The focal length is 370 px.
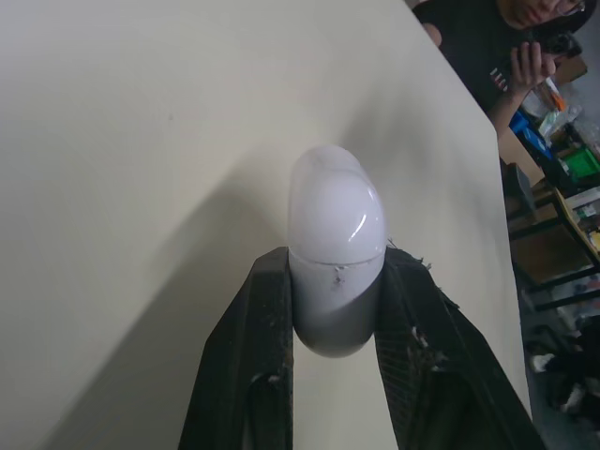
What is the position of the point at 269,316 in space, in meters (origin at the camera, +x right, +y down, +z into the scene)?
(-0.006, 0.016, 0.064)

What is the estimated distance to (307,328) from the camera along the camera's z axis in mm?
76

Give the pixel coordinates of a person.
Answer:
(487,48)

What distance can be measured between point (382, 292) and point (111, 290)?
65 millimetres

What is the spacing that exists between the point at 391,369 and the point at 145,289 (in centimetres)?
6.3

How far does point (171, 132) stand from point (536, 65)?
3.408 feet

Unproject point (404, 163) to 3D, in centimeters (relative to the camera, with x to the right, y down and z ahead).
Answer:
(7.2, -4.3, 25.7)

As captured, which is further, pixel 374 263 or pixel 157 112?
pixel 157 112

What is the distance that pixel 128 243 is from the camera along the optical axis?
9.7 centimetres

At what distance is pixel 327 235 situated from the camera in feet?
0.231

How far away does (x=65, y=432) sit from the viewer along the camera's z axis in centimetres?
7.3

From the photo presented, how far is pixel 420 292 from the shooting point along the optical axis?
0.224 feet

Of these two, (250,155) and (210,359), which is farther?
(250,155)

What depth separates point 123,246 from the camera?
0.096m

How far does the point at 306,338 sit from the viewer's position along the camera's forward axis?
7.8 cm

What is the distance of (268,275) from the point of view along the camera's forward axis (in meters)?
0.071

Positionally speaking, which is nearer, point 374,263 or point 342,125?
point 374,263
